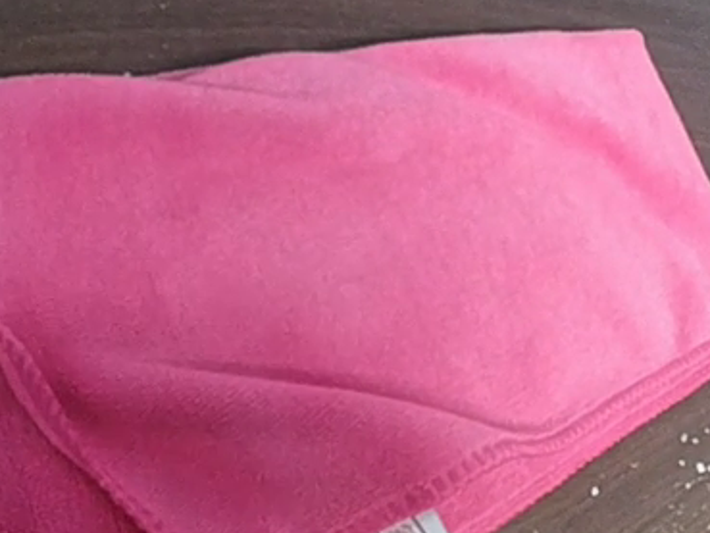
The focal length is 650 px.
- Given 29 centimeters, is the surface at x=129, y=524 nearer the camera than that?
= yes
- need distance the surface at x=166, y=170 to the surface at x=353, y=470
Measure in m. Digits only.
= 0.083
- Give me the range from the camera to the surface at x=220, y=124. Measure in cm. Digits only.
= 16.1
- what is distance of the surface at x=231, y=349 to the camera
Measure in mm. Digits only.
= 149
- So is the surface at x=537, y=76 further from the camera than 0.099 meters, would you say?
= yes
